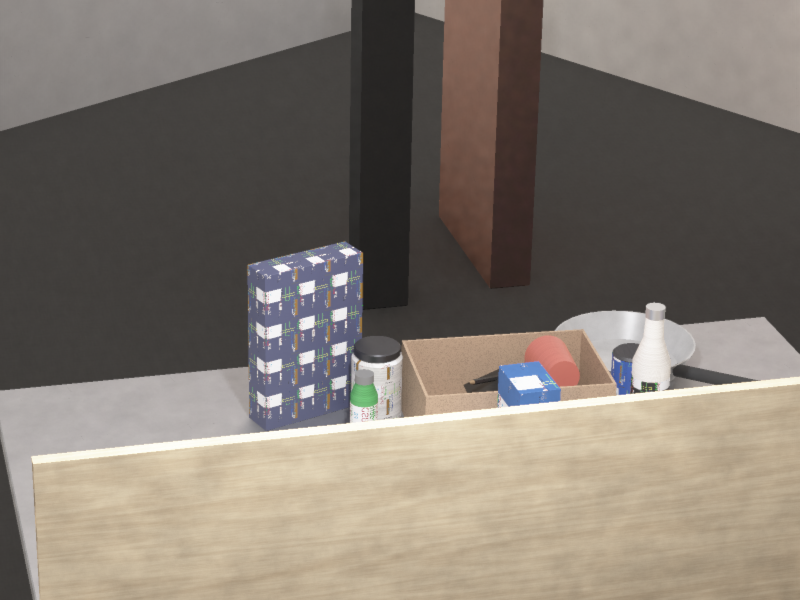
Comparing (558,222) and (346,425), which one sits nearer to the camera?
(346,425)

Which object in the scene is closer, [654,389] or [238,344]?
[654,389]

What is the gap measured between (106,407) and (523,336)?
0.68 meters

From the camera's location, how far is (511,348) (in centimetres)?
359.8

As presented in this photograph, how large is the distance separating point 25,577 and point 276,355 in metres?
1.25

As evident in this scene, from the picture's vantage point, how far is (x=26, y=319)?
5595 millimetres

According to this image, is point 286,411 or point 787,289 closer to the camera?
point 286,411

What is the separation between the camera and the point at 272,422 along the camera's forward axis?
352.7 cm

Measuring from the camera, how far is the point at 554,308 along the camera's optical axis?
18.751ft

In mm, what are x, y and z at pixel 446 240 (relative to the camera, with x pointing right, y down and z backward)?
(128, -163, -6106)

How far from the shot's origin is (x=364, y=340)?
354.2 cm

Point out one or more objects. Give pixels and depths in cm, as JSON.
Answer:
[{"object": "jar", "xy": [384, 371], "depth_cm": 350.3}, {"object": "cup", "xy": [554, 359], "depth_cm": 347.6}]

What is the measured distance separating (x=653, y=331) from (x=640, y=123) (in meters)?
3.62

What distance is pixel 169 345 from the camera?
17.964ft

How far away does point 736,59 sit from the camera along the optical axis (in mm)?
7026

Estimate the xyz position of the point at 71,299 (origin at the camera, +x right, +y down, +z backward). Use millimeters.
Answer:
(-843, -1, -5709)

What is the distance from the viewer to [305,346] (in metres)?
3.51

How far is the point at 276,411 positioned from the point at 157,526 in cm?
73.2
